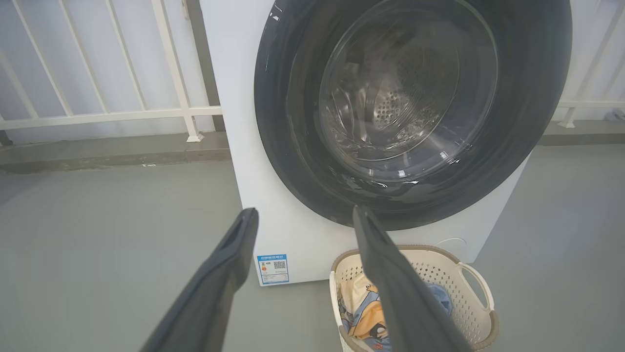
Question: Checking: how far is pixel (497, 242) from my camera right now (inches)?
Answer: 28.1

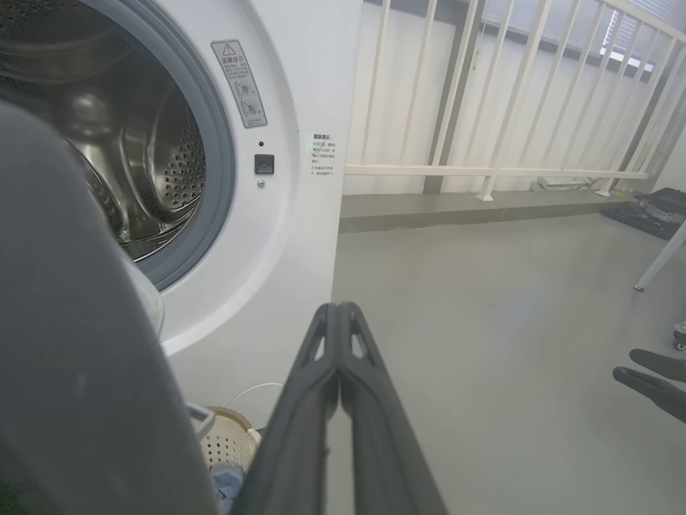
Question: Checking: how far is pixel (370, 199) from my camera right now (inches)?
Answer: 61.4

